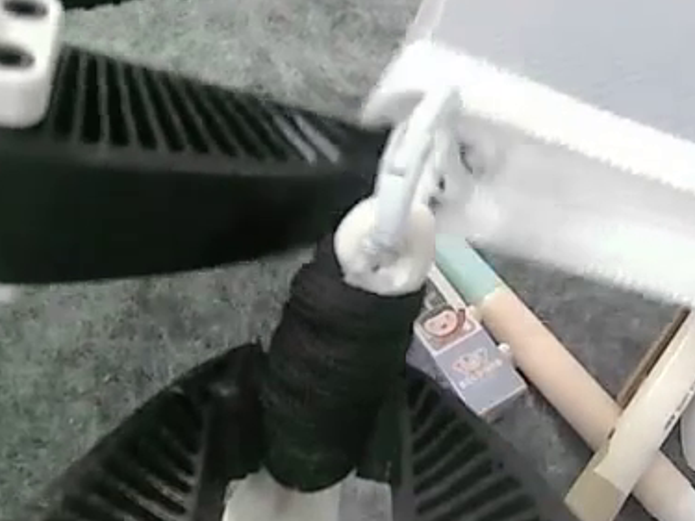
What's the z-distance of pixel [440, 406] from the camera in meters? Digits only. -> 0.118
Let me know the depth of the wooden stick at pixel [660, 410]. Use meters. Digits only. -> 0.191
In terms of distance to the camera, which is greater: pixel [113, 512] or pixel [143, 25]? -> pixel [143, 25]
